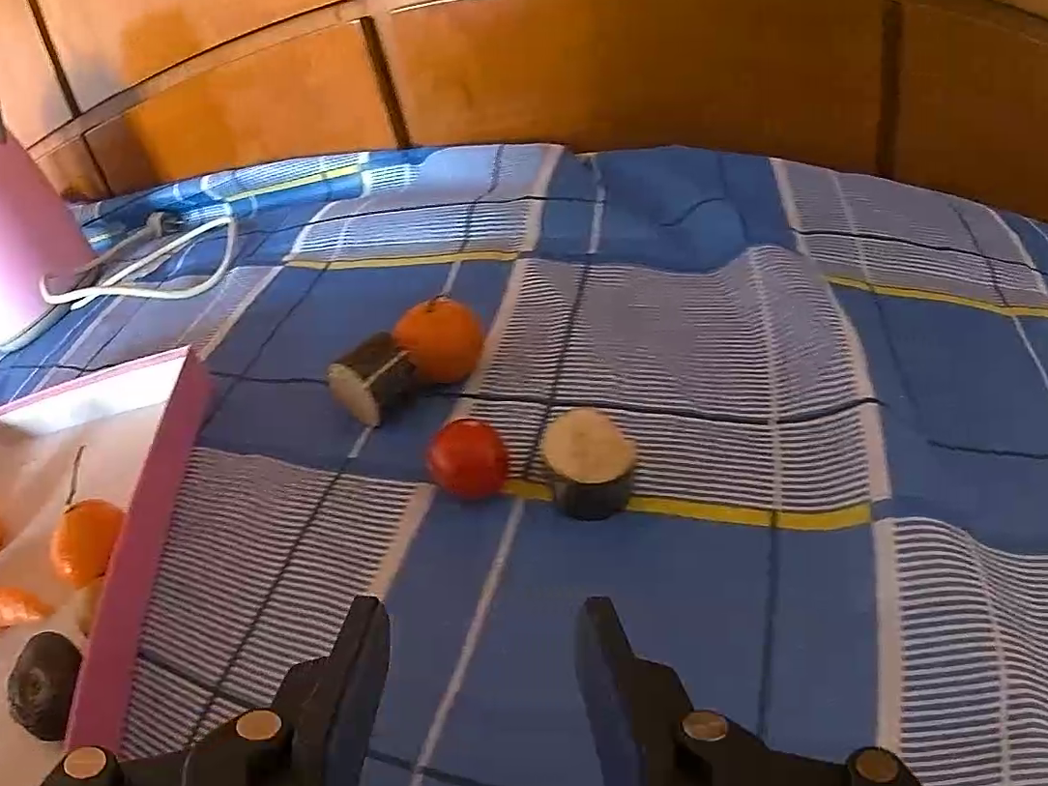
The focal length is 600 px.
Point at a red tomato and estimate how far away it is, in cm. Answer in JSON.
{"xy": [469, 461], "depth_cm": 21.5}
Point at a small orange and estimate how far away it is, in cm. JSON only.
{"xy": [87, 531], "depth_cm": 20.2}
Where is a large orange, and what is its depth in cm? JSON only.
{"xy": [442, 331], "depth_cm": 25.5}
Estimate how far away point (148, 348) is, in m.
0.357
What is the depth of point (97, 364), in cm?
36.5
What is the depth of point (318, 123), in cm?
45.2
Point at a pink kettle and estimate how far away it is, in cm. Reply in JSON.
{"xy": [12, 230], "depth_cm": 38.9}
